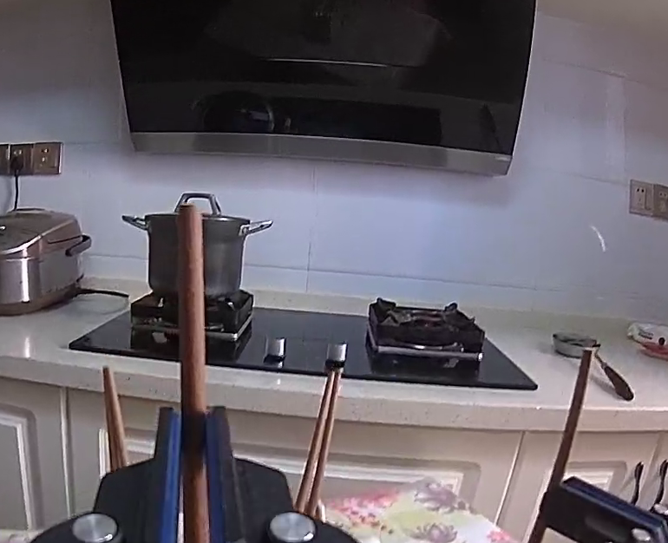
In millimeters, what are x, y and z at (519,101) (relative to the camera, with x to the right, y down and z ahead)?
(434, -375, 1119)

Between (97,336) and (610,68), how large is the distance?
1.457 meters

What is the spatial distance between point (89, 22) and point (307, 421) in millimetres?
1184

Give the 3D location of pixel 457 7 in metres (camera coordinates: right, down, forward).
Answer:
(0.285, -0.537, 1.001)

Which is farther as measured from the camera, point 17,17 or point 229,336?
point 17,17

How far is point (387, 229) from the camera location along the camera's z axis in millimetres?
1328

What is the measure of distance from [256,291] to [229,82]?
1.684 ft

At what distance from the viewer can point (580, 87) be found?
4.246 ft

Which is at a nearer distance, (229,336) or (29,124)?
(229,336)

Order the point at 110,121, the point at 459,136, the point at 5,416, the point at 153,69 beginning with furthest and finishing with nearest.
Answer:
the point at 110,121, the point at 459,136, the point at 153,69, the point at 5,416

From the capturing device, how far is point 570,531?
0.591ft

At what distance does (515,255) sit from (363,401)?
76.5cm

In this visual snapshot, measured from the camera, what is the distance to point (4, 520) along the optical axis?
80.9cm

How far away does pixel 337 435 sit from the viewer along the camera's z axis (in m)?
0.785

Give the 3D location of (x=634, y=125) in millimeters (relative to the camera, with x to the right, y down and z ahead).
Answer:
(877, -403, 1308)

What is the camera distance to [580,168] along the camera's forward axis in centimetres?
132.0

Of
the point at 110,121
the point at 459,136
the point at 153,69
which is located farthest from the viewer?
the point at 110,121

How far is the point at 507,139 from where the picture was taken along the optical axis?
3.862 feet

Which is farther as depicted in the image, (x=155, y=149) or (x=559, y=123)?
(x=559, y=123)

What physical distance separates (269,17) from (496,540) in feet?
3.295

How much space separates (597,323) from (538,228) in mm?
311

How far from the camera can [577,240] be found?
4.408 ft

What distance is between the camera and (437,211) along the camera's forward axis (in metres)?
1.324
